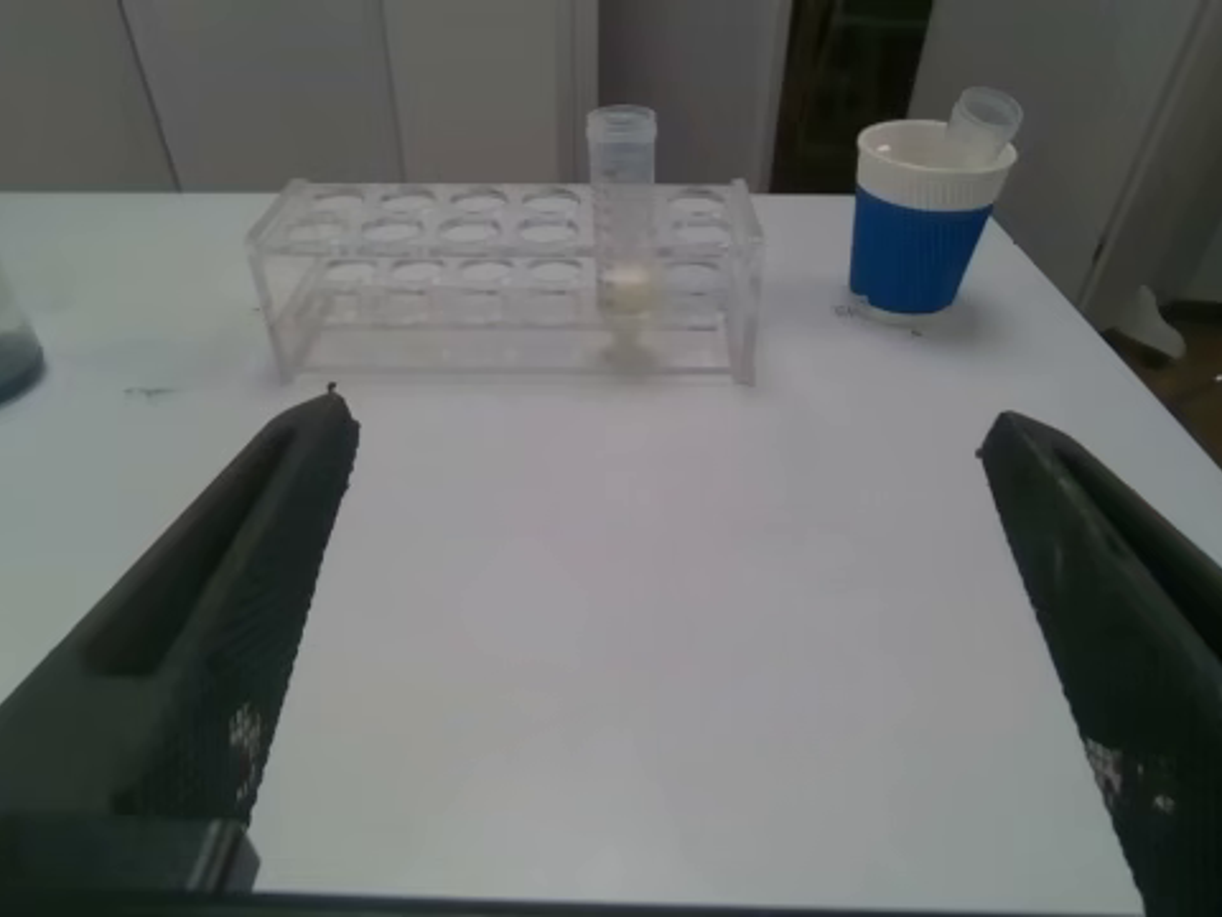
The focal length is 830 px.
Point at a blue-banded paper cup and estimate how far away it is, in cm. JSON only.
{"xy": [925, 194], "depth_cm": 40.5}
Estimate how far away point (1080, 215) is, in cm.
148.7
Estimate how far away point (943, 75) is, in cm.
140.7
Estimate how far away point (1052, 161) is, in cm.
144.7
